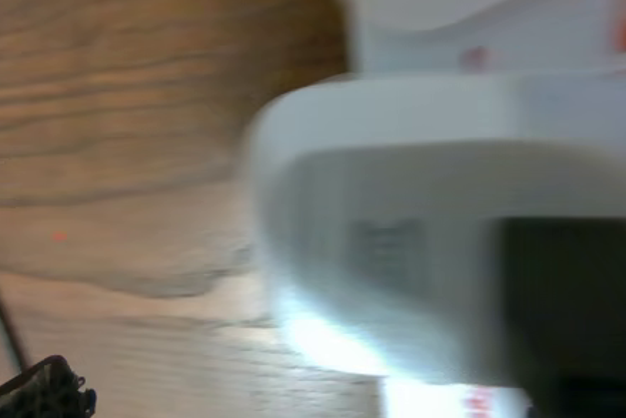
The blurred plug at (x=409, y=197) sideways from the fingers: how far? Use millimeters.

Right by 16 mm.

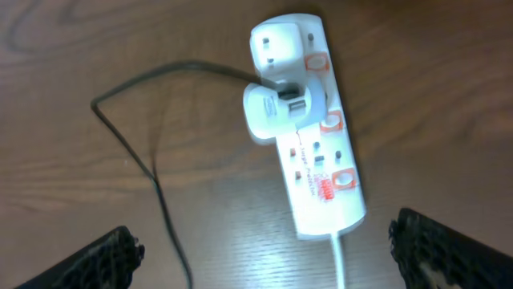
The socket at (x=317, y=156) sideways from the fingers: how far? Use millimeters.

Right by 56 mm.

